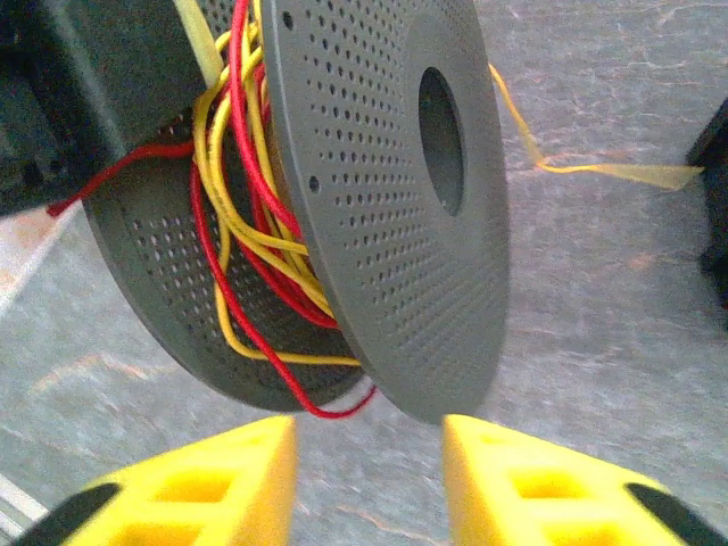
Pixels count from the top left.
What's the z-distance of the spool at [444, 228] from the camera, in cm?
about 15.1 cm
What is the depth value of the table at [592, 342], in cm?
about 32.0 cm
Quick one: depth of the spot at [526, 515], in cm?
about 5.8 cm
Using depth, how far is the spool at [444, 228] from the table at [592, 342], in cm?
about 22.7 cm
